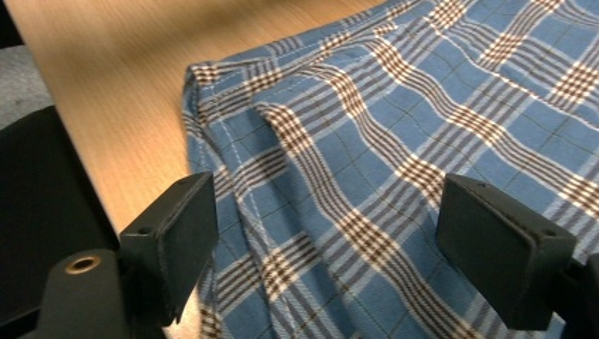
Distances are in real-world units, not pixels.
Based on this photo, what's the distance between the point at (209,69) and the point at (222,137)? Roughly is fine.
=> Approx. 0.04 m
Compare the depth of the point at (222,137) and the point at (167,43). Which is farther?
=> The point at (167,43)
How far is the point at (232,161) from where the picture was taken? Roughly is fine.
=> Approx. 0.14 m
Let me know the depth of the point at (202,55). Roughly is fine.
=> Approx. 0.17 m
